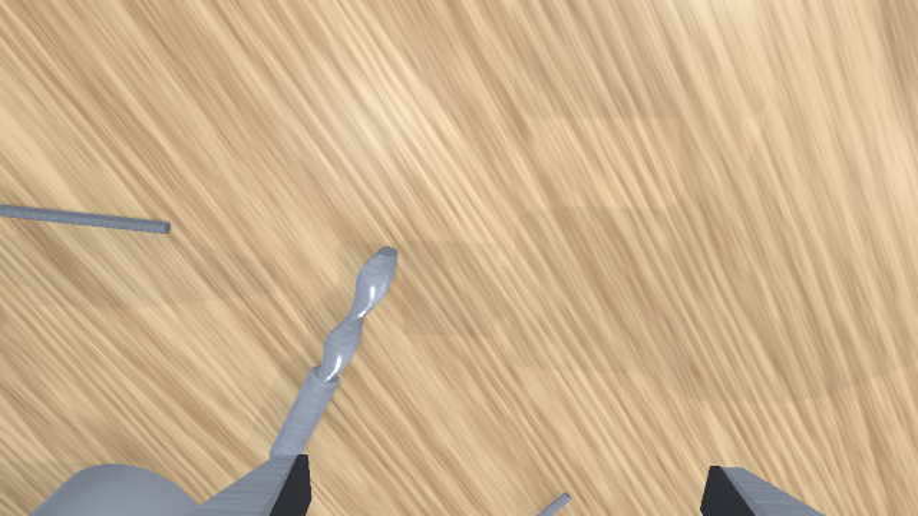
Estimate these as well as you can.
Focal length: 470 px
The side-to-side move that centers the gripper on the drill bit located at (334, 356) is 5.3 cm left.
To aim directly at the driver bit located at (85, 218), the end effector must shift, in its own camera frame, up.
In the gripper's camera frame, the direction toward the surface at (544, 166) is up.
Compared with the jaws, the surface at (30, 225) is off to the left.
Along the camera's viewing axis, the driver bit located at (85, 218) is 15.8 cm out.
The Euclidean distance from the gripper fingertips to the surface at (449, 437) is 10.7 cm.
